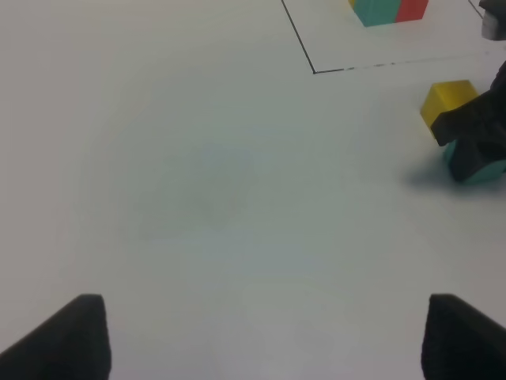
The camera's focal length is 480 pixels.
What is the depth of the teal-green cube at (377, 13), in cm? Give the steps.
Actual size ≈ 4.9 cm
Opposite edges: (356, 13), (397, 13)
Apparent size = 397 - 356 = 41 px
Depth = focal length · actual size / apparent size = 480 · 4.9 / 41 = 57.4 cm
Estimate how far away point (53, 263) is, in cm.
39.0
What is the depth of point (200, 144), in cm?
47.0
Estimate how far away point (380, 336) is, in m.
0.367
